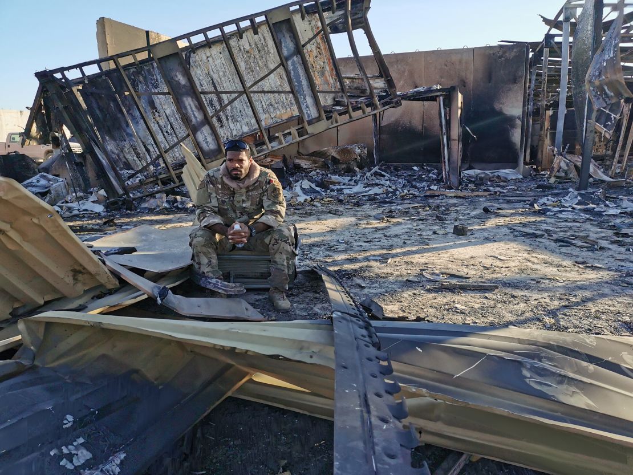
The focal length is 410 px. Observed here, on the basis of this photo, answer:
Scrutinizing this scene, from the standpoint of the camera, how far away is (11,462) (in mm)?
1214

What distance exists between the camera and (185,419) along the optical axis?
1.53m

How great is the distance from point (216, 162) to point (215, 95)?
3.96ft

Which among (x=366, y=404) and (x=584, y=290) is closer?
(x=366, y=404)

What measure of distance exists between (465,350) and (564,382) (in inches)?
13.7

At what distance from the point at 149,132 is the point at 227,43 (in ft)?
6.85

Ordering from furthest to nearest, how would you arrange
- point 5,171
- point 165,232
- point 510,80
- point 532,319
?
point 510,80, point 5,171, point 165,232, point 532,319

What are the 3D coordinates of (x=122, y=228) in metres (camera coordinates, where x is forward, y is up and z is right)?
(6.27, 0.14, -2.98)

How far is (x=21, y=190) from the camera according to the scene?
5.87 feet

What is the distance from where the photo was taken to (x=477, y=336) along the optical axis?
5.90ft

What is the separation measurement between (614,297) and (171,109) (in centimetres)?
718

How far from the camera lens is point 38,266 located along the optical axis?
7.24 ft

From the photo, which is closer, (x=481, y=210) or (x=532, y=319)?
(x=532, y=319)

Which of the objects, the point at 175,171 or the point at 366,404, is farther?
the point at 175,171

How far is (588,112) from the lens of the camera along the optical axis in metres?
7.36

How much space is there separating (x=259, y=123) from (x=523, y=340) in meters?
6.69

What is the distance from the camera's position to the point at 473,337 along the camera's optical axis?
1.77 meters

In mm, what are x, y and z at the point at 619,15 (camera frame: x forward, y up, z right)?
(6617, 3602, 4899)

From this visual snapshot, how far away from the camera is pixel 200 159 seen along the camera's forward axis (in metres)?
7.59

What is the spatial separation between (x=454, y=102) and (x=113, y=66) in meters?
8.02

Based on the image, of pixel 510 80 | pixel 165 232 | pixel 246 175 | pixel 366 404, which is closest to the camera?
pixel 366 404

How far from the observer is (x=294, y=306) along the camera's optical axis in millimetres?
3176

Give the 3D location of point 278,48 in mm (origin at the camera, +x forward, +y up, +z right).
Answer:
(7367, 3403, -694)
